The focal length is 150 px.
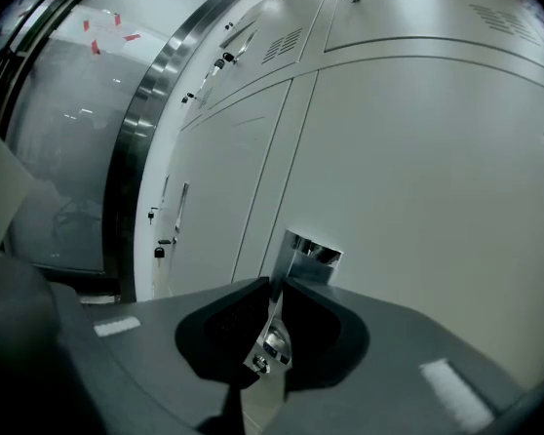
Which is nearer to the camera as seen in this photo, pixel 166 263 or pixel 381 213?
pixel 381 213

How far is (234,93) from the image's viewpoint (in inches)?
7.68

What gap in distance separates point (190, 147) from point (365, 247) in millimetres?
370

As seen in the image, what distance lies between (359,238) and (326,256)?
1.30 inches

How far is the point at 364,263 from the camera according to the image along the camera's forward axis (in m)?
0.06

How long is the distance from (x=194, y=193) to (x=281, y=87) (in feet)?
0.66

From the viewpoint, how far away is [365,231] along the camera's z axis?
2.55 inches

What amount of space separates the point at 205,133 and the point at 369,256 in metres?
0.31

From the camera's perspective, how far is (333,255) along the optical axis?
9.2 cm

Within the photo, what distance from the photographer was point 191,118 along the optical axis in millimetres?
351

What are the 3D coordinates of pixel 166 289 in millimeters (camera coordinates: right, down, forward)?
(-273, 188, 319)

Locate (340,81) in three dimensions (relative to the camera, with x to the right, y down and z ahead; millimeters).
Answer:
(49, -97, 74)

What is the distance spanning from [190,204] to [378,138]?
0.870ft

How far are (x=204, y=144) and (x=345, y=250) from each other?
0.897ft

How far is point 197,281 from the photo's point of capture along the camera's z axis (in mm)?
195

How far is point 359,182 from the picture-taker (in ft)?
0.22

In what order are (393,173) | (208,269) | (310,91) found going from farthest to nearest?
(208,269) > (310,91) > (393,173)

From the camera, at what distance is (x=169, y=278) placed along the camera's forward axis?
29.9cm

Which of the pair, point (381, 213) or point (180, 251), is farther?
point (180, 251)

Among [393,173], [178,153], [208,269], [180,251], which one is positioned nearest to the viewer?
[393,173]

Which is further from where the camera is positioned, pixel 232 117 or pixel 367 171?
pixel 232 117

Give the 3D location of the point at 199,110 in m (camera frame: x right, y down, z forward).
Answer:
(-0.198, -0.283, 0.317)

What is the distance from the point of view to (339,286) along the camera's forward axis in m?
0.07
